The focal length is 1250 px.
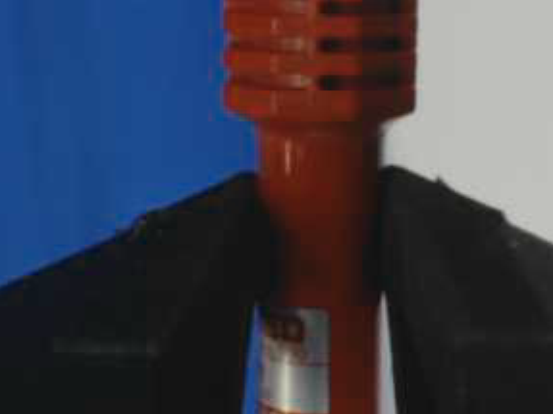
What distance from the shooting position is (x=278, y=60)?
0.149 meters

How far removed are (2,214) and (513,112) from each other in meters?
0.129

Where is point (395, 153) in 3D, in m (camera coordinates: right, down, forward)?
(0.030, -0.013, 0.309)

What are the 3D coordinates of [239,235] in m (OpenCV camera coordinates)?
(-0.004, 0.003, 0.134)

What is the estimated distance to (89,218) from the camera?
1.033 feet

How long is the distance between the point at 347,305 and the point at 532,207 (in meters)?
0.167

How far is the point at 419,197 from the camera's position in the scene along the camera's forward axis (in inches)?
5.33

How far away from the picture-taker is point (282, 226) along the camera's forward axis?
0.154m

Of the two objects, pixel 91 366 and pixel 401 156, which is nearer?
pixel 91 366

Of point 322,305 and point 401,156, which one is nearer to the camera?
point 322,305

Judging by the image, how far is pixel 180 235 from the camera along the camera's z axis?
0.392 feet

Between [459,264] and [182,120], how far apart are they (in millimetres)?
207

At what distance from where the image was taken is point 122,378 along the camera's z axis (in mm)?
80

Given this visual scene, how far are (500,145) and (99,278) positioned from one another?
8.51 inches

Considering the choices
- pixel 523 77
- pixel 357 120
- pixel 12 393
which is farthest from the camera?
pixel 523 77

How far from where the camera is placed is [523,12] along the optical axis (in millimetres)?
300

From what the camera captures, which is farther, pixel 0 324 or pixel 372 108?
pixel 372 108

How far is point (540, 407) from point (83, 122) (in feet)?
0.793

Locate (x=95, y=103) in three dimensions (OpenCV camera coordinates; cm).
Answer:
(-4.4, -2.6, 30.8)

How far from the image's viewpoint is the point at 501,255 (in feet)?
0.361

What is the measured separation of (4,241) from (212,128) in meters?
0.060

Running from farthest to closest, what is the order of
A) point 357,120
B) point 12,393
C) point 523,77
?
point 523,77 > point 357,120 > point 12,393

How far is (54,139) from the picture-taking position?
1.017ft
